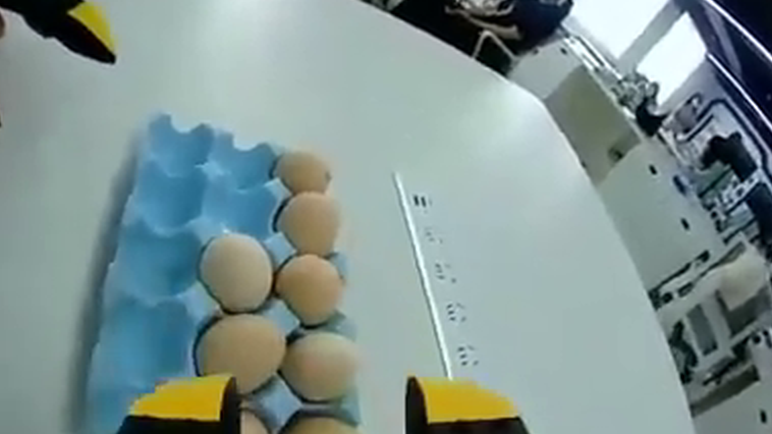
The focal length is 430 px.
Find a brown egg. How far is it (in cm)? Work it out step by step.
Pixel: (310, 286)
Edge pixels: (286, 263), (334, 310)
Apparent size = √((334 − 286)² + (310 − 263)²) = 67 px
True size ≈ 4.0 cm
Distance = focal length × true size / apparent size = 430 × 4.0 / 67 = 25.7 cm
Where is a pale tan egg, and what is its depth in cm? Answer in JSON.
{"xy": [320, 367], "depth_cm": 21.4}
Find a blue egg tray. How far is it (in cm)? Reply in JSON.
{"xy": [202, 186], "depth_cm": 26.9}
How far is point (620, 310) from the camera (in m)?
0.545
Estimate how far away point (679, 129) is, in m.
4.435
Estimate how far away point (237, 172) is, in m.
0.302
